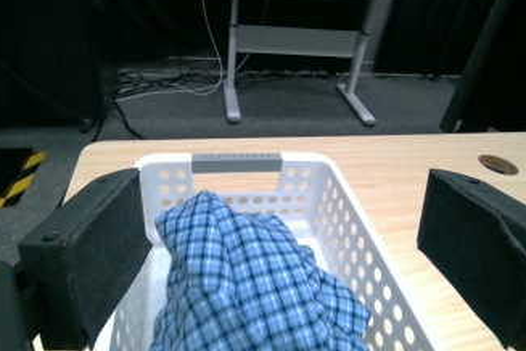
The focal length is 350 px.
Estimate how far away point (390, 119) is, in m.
1.979
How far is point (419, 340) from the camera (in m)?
0.191
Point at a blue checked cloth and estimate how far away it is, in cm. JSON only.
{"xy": [258, 308], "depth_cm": 18.5}
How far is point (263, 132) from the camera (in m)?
1.749
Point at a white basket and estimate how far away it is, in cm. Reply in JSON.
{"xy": [312, 202], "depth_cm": 33.8}
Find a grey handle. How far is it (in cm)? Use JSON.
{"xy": [213, 163], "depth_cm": 30.3}
